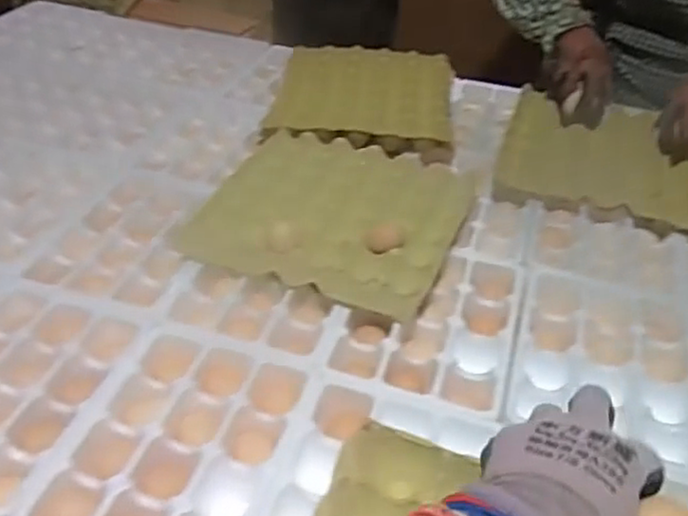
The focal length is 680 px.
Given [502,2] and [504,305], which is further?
[502,2]

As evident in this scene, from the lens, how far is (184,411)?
0.64 meters

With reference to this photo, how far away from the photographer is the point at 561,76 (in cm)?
101.9

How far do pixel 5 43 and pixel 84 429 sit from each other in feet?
3.19

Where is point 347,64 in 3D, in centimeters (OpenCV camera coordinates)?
(0.6, -33.3, 116.0)

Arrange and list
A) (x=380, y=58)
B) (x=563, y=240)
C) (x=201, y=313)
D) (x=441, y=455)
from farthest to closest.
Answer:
(x=380, y=58) > (x=563, y=240) > (x=201, y=313) > (x=441, y=455)

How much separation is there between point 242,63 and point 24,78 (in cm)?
38.8

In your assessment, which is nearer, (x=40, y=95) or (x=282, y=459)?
(x=282, y=459)

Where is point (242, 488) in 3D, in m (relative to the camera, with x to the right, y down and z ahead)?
(-0.087, 0.197, 0.575)

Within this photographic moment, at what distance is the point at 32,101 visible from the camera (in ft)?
3.65

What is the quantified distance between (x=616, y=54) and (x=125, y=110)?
814mm

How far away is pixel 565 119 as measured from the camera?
40.21 inches

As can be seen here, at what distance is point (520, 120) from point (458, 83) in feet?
0.70

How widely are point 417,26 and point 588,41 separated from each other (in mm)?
824

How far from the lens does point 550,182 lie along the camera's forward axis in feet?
3.07

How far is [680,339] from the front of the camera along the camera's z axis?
2.431ft

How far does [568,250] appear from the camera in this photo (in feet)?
2.76

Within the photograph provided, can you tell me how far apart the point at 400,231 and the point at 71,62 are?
775 mm

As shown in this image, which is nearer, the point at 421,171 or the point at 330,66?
the point at 421,171

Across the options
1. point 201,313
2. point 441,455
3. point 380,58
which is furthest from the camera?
point 380,58

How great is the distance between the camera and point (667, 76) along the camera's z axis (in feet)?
3.56

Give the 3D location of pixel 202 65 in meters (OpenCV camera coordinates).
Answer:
(-0.263, -0.357, 1.250)

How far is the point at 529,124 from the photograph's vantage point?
1.01 meters
